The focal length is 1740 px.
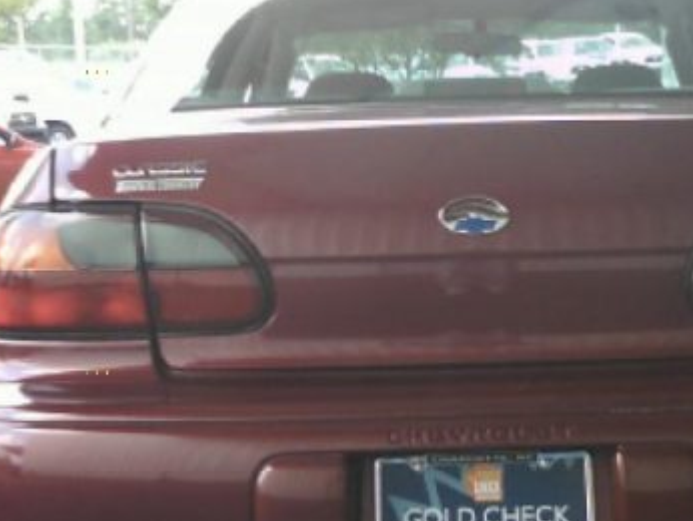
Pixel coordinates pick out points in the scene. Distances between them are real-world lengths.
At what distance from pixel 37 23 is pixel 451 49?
52764mm

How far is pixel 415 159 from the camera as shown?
2907 mm

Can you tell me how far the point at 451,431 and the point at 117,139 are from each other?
2.58 feet

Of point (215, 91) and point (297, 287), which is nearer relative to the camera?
point (297, 287)

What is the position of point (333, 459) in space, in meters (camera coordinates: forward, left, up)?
(2.85, 0.02, -0.32)

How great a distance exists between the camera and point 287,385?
293 centimetres

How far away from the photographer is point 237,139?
2.98m

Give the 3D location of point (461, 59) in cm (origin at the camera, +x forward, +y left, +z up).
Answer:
(404, -27, 47)

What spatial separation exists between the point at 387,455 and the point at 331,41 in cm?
169

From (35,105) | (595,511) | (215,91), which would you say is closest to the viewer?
(595,511)

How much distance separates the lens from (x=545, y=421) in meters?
2.83

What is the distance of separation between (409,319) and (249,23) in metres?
1.54

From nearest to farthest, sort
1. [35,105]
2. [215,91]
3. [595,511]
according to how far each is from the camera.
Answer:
[595,511] < [215,91] < [35,105]

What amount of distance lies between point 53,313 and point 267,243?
16.3 inches

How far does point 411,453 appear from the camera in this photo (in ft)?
9.37

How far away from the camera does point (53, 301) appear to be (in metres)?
3.06

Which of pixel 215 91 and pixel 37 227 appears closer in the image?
pixel 37 227

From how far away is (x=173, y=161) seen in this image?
2.99 meters

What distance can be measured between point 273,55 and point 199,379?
154cm

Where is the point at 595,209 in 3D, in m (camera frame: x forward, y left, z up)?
(2.87, -0.41, 0.08)

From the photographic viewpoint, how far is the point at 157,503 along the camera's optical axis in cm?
291

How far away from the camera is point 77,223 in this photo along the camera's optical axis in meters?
3.05
